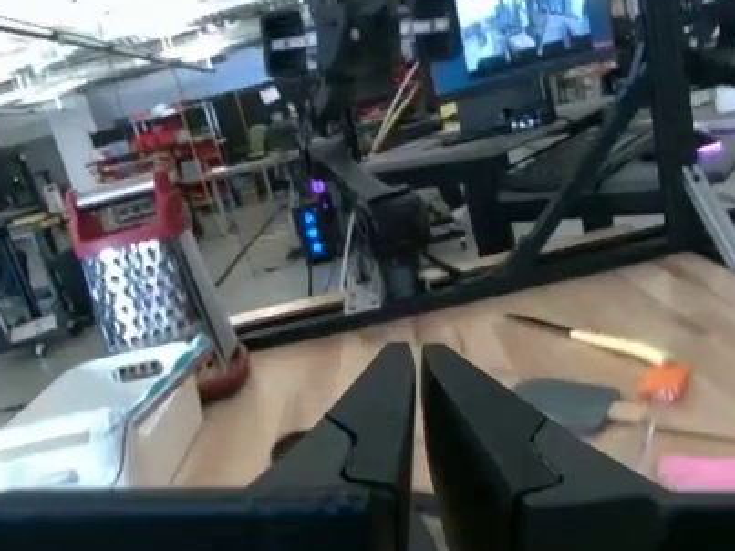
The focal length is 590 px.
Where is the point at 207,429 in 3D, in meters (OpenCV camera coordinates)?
(-0.169, 0.162, 0.621)

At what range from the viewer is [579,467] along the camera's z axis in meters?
0.06

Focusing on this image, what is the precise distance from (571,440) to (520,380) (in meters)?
0.51

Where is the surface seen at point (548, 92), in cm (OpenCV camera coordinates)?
(37.2, -37.9, 121.2)

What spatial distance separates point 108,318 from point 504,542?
681mm

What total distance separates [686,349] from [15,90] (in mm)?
4944

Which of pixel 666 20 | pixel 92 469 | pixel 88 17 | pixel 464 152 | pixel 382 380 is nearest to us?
pixel 382 380

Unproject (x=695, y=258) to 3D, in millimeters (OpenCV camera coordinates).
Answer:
(404, -21, 726)

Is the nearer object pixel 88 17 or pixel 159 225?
pixel 159 225

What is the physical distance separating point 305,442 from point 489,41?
1198mm

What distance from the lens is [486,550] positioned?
0.233 feet

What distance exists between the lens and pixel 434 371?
0.09 m

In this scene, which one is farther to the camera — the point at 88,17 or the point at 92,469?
the point at 88,17

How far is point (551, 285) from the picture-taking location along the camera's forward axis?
2.473 feet

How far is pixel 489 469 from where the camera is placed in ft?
0.22

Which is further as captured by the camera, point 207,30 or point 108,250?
point 207,30

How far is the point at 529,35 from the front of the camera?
1.15m

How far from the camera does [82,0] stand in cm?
416.6

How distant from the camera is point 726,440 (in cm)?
43.0

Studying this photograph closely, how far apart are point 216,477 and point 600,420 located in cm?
33.5

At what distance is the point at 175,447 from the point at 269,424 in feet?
0.31

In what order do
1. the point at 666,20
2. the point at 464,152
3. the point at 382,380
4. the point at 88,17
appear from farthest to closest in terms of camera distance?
the point at 88,17 → the point at 464,152 → the point at 666,20 → the point at 382,380

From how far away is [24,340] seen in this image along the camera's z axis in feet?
10.53
